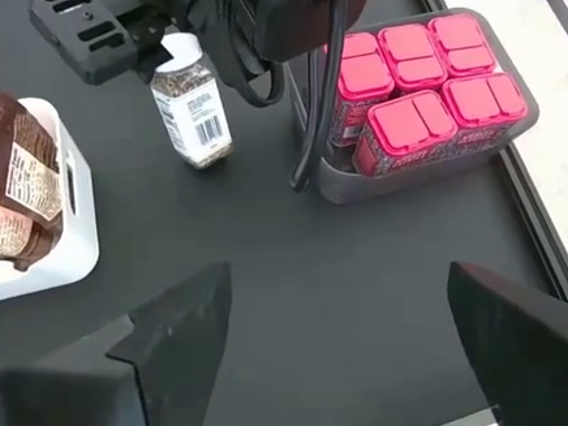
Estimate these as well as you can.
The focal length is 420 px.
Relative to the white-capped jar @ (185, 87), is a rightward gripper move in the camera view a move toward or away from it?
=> Away from.
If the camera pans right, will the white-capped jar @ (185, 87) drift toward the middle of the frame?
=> No.
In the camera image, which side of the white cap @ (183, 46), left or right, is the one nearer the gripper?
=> Right.
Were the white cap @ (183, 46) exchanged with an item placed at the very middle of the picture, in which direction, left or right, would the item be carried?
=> Left.
